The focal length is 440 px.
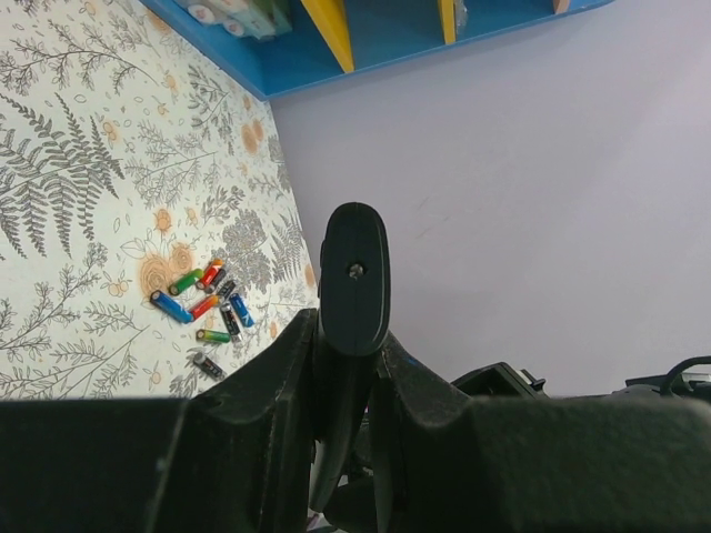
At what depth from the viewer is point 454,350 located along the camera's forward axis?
781 millimetres

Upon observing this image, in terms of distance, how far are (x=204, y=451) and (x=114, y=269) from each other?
0.318 metres

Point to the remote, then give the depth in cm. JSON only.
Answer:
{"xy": [356, 267], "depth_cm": 9.1}

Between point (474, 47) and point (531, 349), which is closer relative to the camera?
point (474, 47)

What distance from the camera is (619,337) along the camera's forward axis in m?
0.715

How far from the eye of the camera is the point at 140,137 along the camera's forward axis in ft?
1.195

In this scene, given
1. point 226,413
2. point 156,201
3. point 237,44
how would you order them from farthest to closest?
point 237,44, point 156,201, point 226,413

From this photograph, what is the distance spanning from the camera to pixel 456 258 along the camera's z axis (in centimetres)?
72.7

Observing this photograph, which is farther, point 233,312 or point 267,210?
point 267,210

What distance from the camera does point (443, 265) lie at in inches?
28.94

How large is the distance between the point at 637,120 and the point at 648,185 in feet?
0.317

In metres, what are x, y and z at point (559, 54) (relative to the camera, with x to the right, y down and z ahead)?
(0.299, -0.303, 0.606)

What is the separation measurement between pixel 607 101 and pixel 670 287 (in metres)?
0.305

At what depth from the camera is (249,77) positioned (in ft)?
1.867

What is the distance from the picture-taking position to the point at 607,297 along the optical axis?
2.290 feet

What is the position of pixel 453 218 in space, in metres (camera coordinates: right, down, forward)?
(0.173, -0.085, 0.707)

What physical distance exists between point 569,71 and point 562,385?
51.1 cm

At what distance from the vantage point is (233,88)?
1.798 ft
